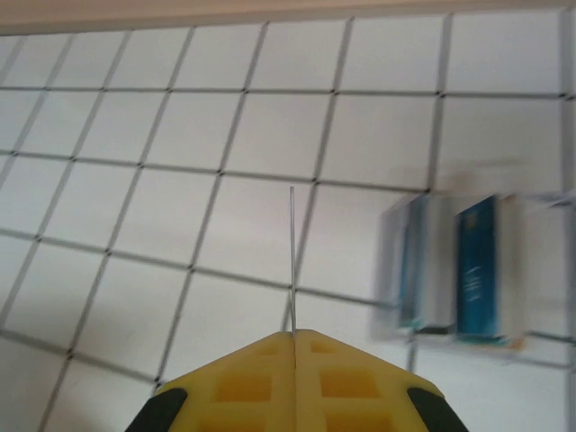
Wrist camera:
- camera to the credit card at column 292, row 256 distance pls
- 0.310 m
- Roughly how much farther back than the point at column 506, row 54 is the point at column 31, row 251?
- 0.064 m
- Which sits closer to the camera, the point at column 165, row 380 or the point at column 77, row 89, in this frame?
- The point at column 165, row 380
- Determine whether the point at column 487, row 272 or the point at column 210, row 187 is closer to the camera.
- The point at column 487, row 272
